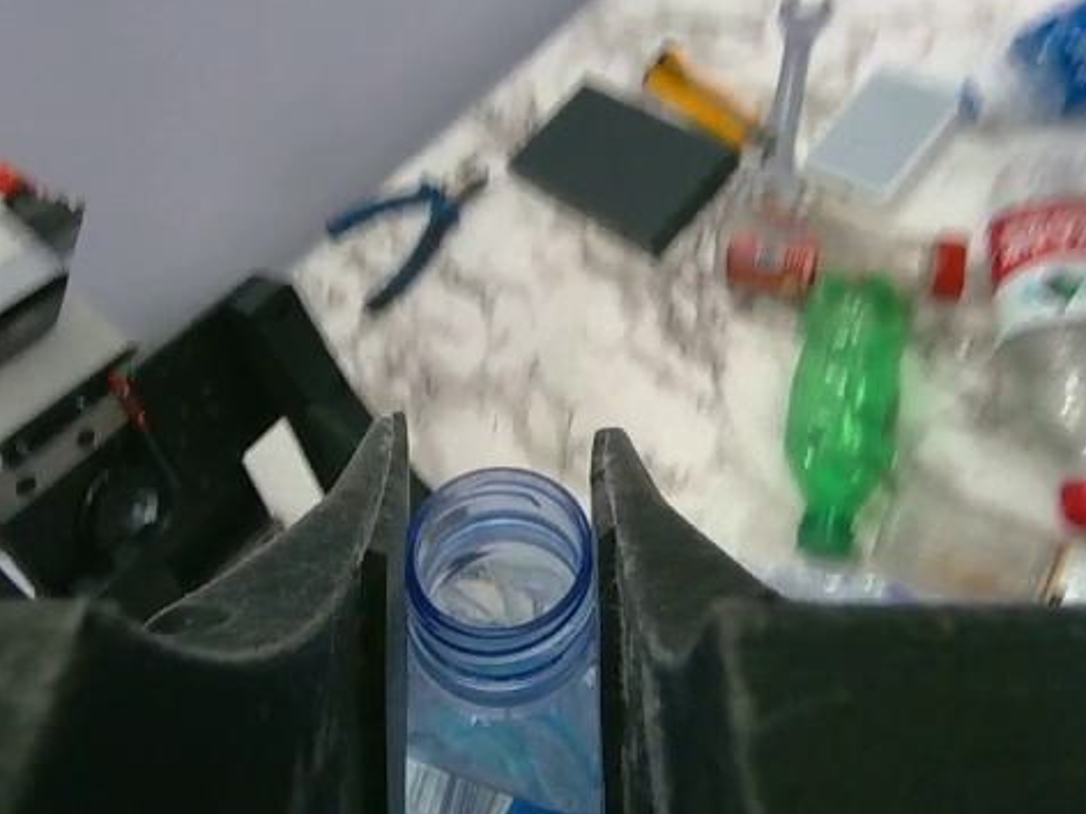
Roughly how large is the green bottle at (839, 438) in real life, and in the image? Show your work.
True size: about 15.6 cm
Opposite edges: (825, 554), (861, 276)
Size in pixels = sqrt((861 - 825)^2 + (554 - 276)^2) = 280 px
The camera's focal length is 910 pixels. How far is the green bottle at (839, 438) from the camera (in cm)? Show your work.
Distance = focal length * true size / size in pixels = 910 * 15.6 / 280 = 50.7 cm
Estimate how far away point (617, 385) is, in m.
0.610
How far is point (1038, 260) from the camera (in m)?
0.492
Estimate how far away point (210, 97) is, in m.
0.702
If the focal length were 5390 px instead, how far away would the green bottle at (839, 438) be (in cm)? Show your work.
Distance = focal length * true size / size in pixels = 5390 * 15.6 / 280 = 300.3 cm
